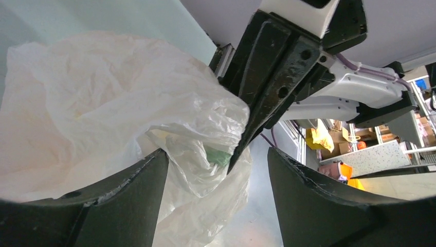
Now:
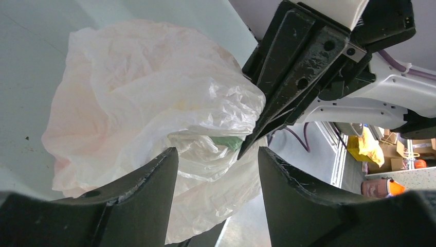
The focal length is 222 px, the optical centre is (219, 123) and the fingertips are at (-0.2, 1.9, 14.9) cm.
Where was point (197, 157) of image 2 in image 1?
[187, 172]
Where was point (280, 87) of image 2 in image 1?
[262, 97]
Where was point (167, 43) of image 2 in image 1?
[136, 58]
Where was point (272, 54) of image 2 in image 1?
[251, 65]
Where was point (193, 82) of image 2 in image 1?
[175, 98]
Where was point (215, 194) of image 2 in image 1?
[204, 213]
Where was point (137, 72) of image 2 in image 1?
[105, 92]
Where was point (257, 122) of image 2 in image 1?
[243, 134]
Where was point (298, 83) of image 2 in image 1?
[279, 92]
